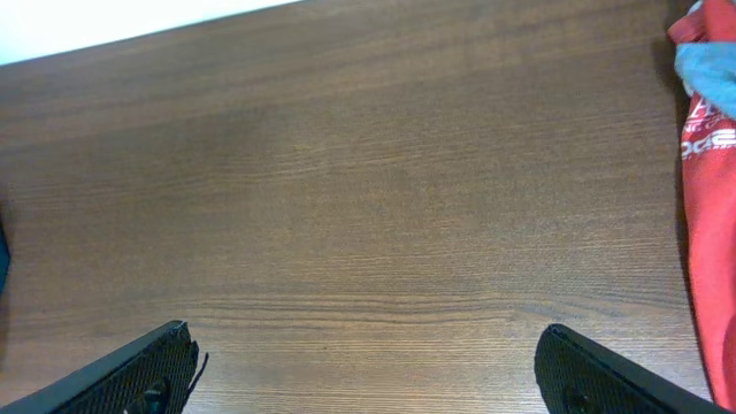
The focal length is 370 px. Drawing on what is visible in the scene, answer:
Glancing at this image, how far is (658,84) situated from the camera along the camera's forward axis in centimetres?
38.3

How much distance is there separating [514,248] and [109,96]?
58.2 cm

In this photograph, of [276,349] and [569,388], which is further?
[276,349]

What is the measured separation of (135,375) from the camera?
7.2cm

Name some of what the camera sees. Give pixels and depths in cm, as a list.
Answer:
- red garment (711, 207): 33.5 cm

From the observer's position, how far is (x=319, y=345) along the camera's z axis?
0.399 metres

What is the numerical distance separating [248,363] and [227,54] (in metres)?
0.398

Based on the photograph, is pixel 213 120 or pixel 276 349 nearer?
pixel 276 349

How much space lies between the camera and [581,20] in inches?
16.31

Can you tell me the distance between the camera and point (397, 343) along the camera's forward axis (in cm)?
38.3

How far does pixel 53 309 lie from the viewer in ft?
1.574

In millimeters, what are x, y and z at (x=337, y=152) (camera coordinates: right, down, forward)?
(-32, -63, 442)

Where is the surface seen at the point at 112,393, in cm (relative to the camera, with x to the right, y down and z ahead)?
(-4.5, 3.3, 6.5)

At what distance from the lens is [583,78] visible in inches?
15.74

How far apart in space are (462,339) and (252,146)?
0.331 m

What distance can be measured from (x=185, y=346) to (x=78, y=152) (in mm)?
576

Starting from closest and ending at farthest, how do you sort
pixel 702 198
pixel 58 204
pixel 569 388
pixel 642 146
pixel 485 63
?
pixel 569 388, pixel 702 198, pixel 642 146, pixel 485 63, pixel 58 204

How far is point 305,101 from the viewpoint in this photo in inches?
18.32
